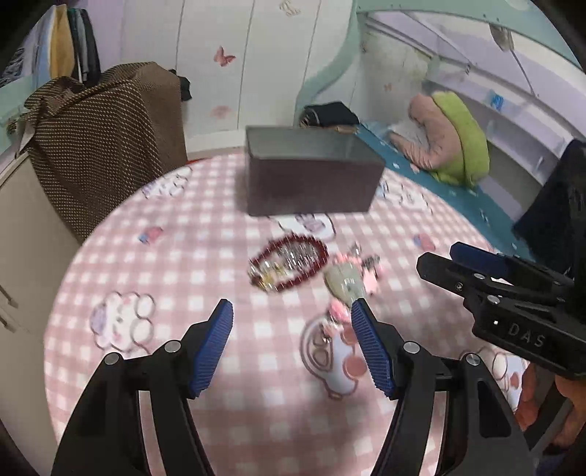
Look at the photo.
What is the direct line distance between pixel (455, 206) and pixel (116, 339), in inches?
52
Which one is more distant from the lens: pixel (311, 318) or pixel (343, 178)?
pixel (343, 178)
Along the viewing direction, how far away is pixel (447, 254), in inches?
9
